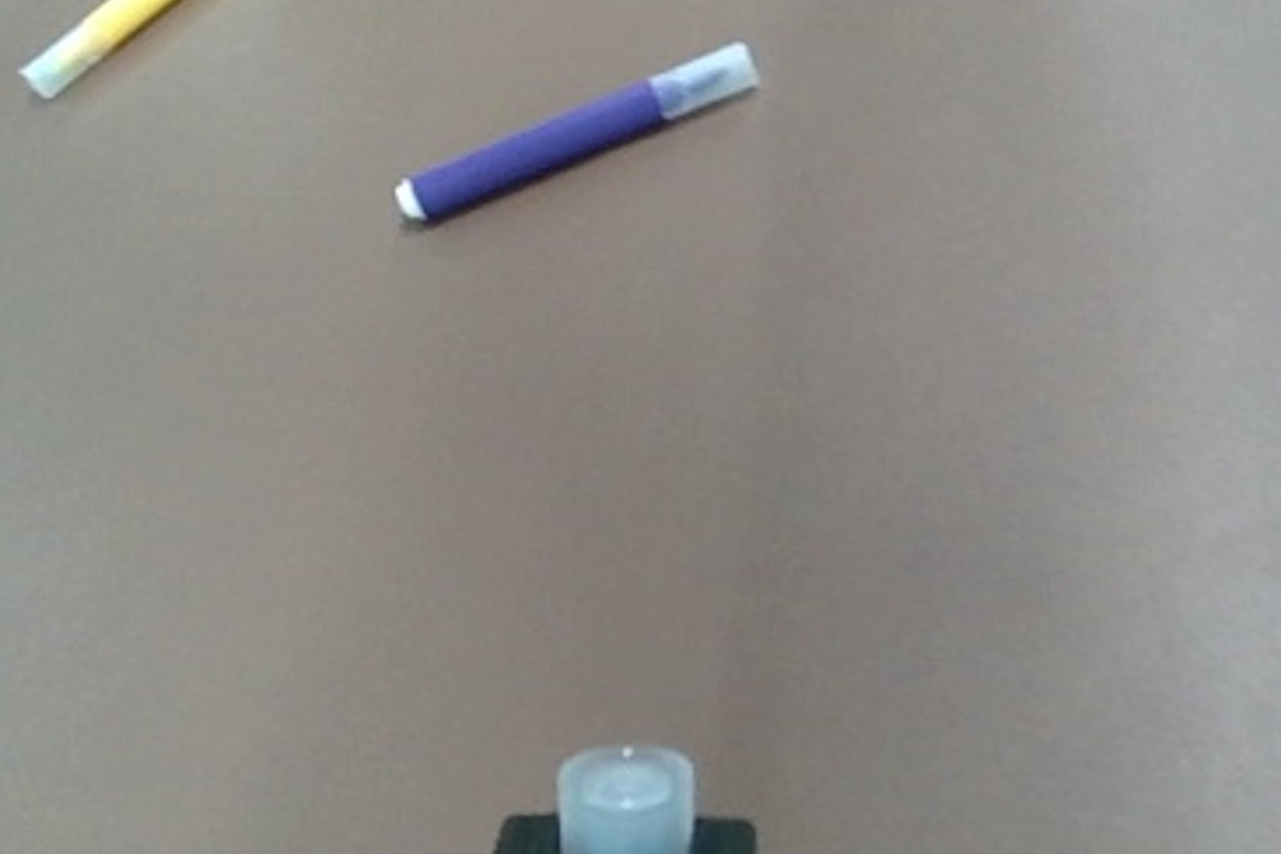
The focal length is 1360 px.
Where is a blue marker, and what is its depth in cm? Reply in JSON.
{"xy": [596, 127], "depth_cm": 46.5}
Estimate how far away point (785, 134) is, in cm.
45.3
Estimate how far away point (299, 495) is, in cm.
41.6
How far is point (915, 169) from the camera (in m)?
0.430
